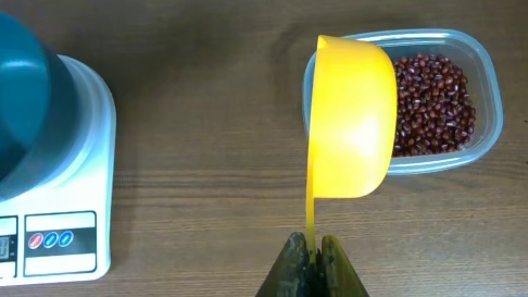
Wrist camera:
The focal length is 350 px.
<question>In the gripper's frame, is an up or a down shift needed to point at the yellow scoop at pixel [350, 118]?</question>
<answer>up</answer>
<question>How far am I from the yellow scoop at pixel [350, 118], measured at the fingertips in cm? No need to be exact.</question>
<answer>4 cm</answer>
